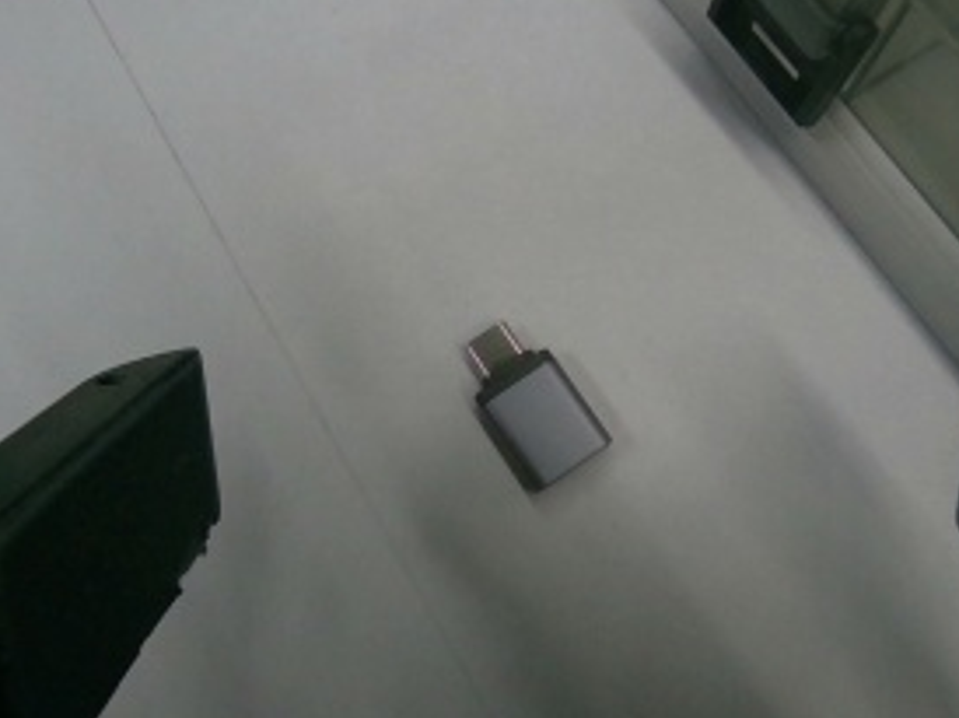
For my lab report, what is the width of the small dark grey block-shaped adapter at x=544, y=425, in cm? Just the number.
1.4
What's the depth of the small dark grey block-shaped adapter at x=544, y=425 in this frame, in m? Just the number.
0.119
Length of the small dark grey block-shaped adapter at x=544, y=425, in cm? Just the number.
2.7
